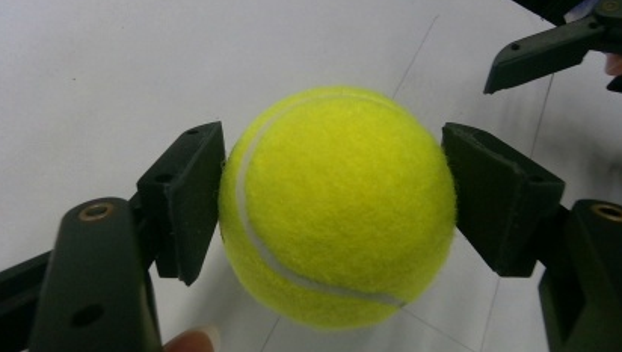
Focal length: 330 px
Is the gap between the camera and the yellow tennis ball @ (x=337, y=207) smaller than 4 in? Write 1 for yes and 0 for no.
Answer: 1
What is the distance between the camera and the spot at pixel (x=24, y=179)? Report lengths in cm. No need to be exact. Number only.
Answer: 13
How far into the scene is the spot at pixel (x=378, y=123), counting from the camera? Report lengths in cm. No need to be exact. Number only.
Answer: 7
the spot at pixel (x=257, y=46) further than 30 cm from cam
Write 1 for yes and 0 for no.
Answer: 0
